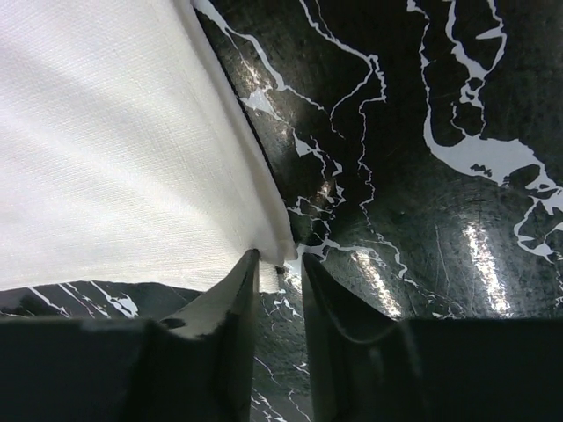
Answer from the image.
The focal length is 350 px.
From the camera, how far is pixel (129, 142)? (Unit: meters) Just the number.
0.129
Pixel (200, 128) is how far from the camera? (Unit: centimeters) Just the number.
11.8
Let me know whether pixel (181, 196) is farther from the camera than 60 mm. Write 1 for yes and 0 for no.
1
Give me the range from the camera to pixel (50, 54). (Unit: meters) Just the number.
0.114
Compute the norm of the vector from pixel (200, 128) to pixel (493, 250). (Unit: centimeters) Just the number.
11.2
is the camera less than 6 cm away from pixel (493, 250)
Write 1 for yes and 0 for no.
0
